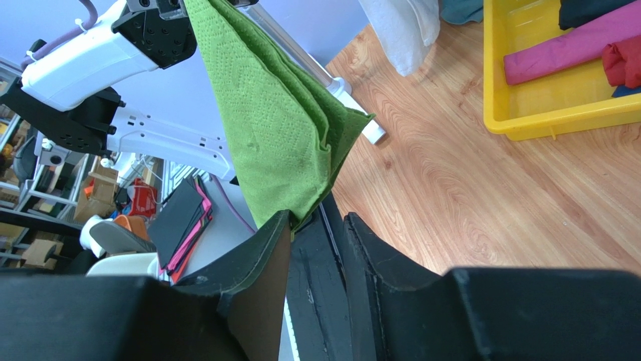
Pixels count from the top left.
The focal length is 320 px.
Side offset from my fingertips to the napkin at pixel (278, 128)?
left by 1.6 cm

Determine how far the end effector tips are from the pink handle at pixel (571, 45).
41.7 cm

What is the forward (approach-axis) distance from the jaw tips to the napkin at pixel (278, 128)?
2.8 cm

